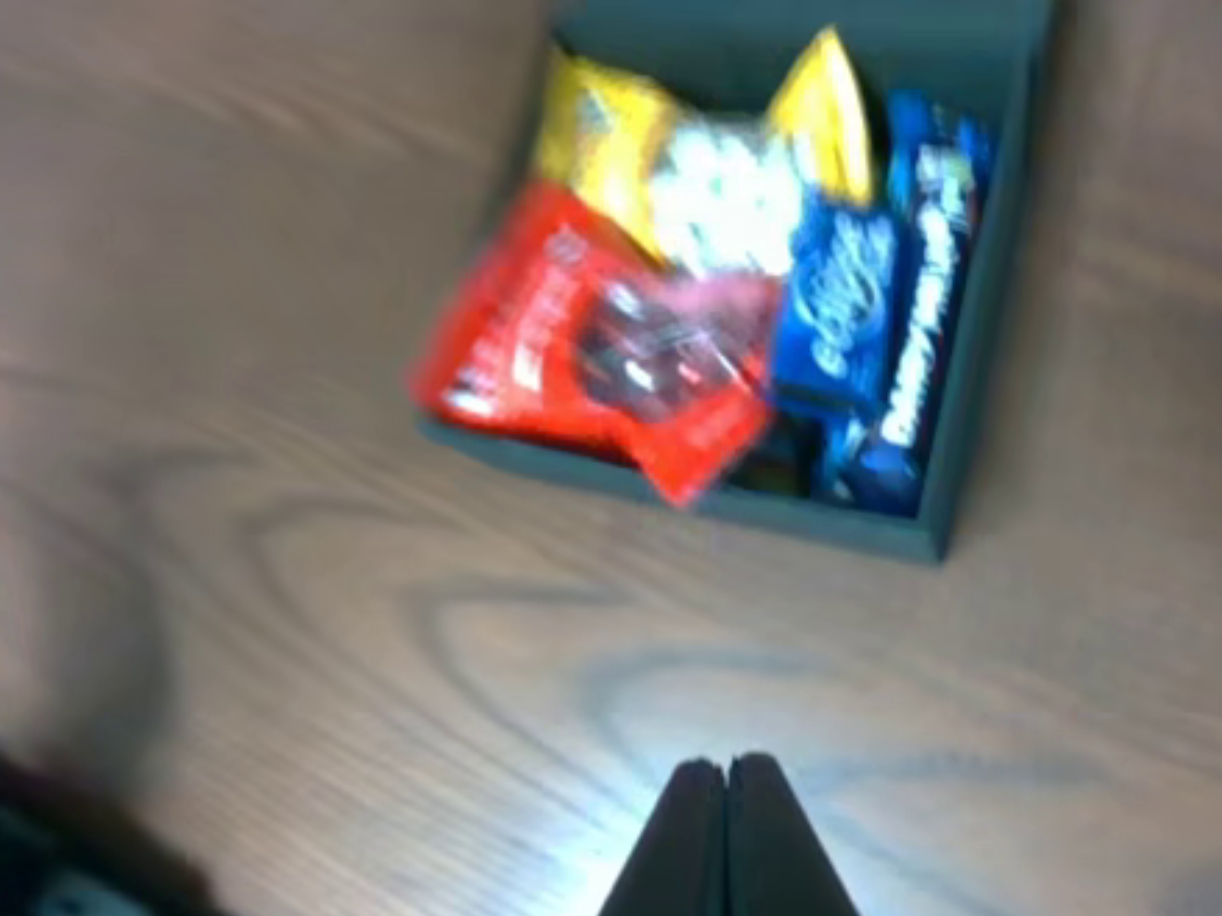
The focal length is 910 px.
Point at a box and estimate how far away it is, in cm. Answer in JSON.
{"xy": [958, 51], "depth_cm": 32.8}
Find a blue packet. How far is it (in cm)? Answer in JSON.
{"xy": [836, 324], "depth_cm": 30.6}
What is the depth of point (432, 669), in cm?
41.2
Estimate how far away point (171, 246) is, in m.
0.519
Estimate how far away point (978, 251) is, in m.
0.309
